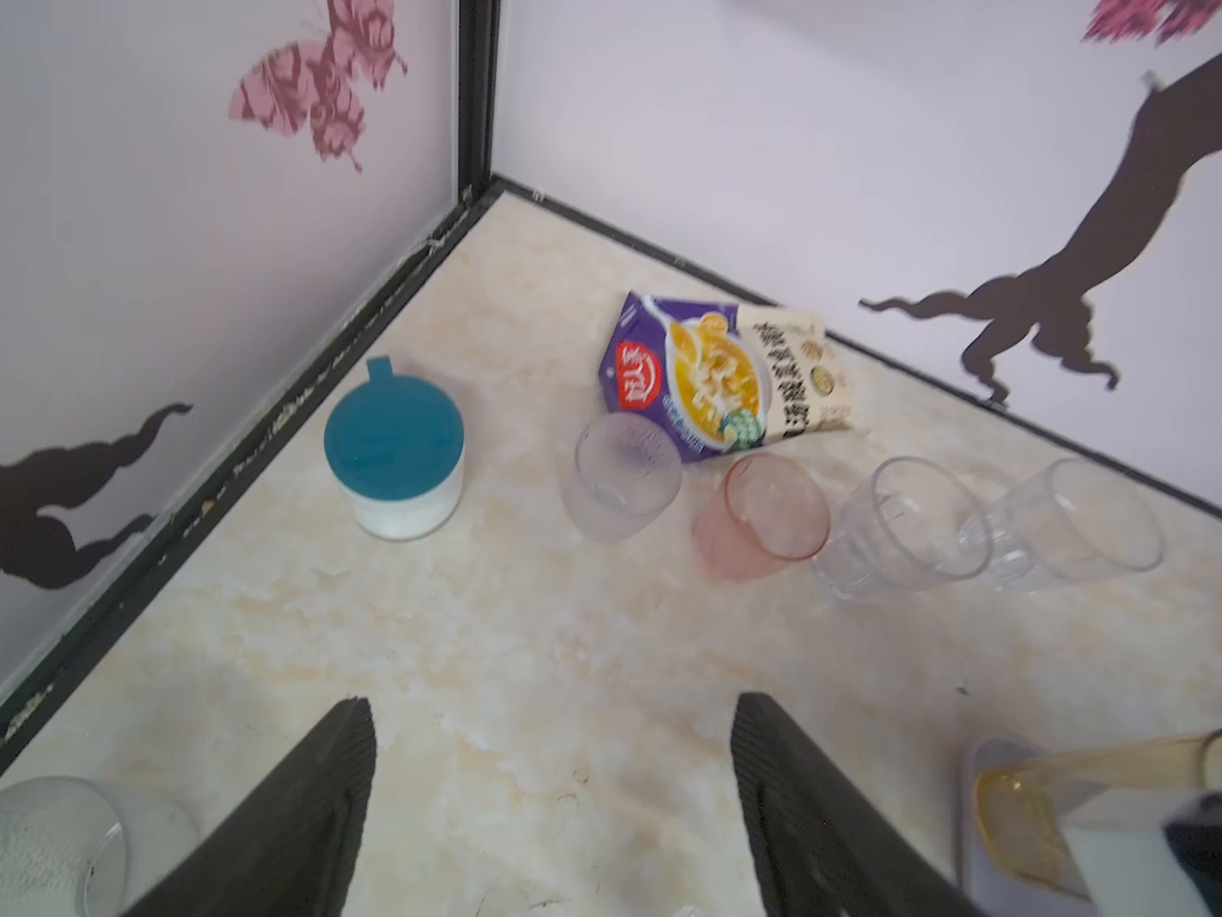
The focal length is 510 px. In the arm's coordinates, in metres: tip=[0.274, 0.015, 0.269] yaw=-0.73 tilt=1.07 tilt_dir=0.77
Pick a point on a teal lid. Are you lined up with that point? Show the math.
Teal lid: pixel (394, 457)
Spot straight below the gripper: (484, 788)
Offset right in the image ≈ -0.069 m
Offset up in the image ≈ 0.156 m
Image right, in the arm's axes = (cos(yaw), sin(yaw)) = (cos(-0.73), sin(-0.73)) = (0.745, -0.667)
Image up, in the arm's axes = (-sin(yaw), cos(yaw)) = (0.667, 0.745)
Move = offset right × image right + offset up × image up = -0.069 × (0.745, -0.667) + 0.156 × (0.667, 0.745) = (0.053, 0.162) m
Target = tip + move = (0.274, 0.015) + (0.053, 0.162) = (0.327, 0.177) m
Length of the move = √(0.053² + 0.162²) = 0.170 m
Lined up (within 0.02 m)? 0.170 ≥ 0.02, so no
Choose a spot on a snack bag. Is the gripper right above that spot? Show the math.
Snack bag: pixel (721, 373)
Spot straight below the gripper: (484, 788)
Offset right in the image ≈ 0.200 m
Offset up in the image ≈ 0.305 m
Image right, in the arm's axes = (cos(yaw), sin(yaw)) = (cos(-0.73), sin(-0.73)) = (0.745, -0.667)
Image up, in the arm's axes = (-sin(yaw), cos(yaw)) = (0.667, 0.745)
Move = offset right × image right + offset up × image up = 0.200 × (0.745, -0.667) + 0.305 × (0.667, 0.745) = (0.352, 0.094) m
Target = tip + move = (0.274, 0.015) + (0.352, 0.094) = (0.626, 0.109) m
Length of the move = √(0.352² + 0.094²) = 0.364 m
Lined up (within 0.02 m)? 0.364 ≥ 0.02, so no
